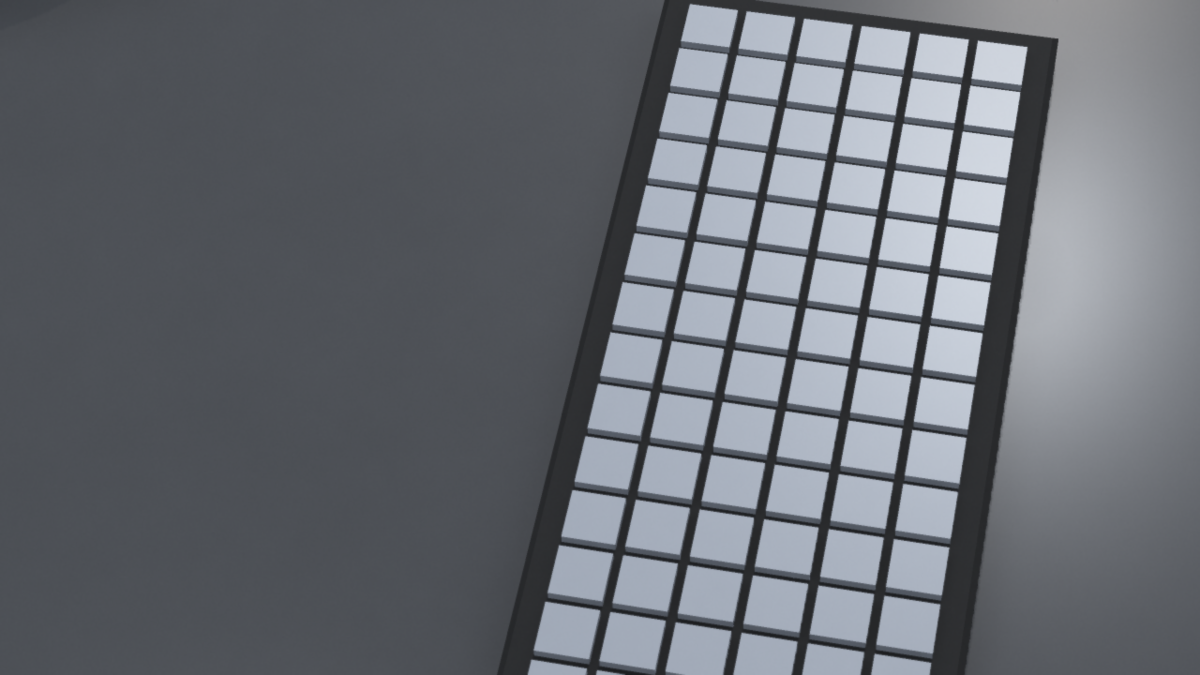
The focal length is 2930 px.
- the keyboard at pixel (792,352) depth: 887 mm
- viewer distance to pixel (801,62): 951 mm
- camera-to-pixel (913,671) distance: 821 mm
